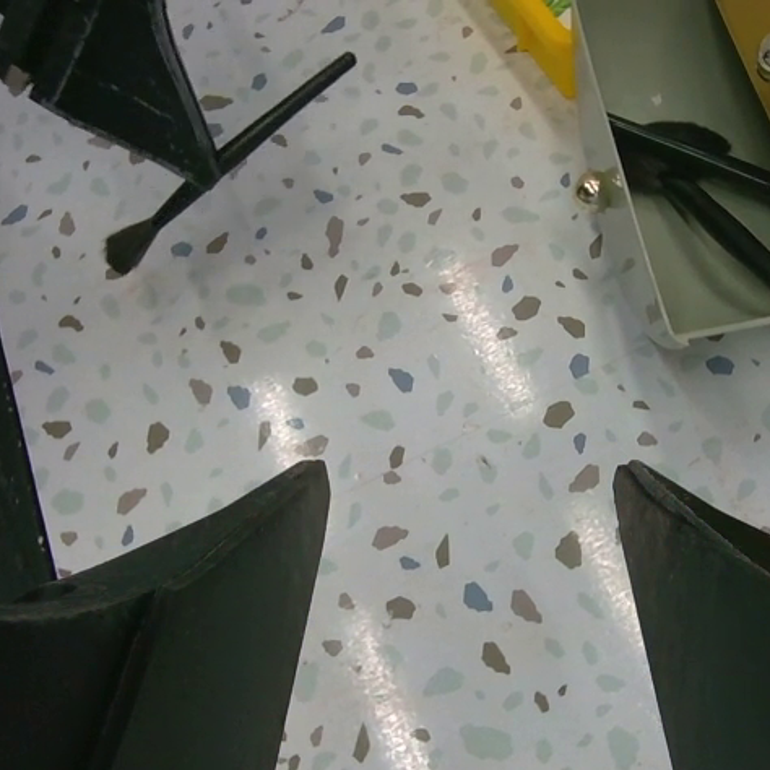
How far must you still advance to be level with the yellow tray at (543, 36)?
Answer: Around 13.4 in.
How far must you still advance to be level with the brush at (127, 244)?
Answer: Around 8.5 in.
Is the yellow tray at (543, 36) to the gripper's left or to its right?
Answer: Right.
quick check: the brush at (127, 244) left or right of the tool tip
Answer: Left.
